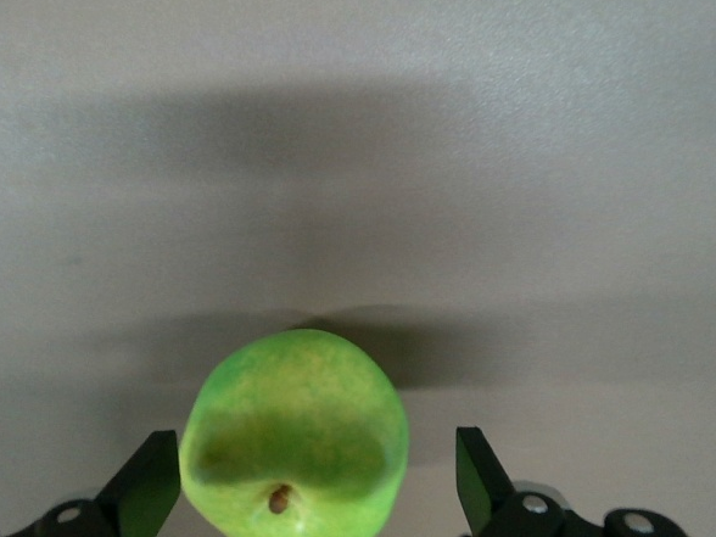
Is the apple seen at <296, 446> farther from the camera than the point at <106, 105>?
no
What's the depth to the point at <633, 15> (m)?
0.156 metres
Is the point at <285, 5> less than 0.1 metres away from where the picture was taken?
no
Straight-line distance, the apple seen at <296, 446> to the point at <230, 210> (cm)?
9.5 centimetres
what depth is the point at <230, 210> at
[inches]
7.4 inches
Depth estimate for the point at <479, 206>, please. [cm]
18.0 centimetres
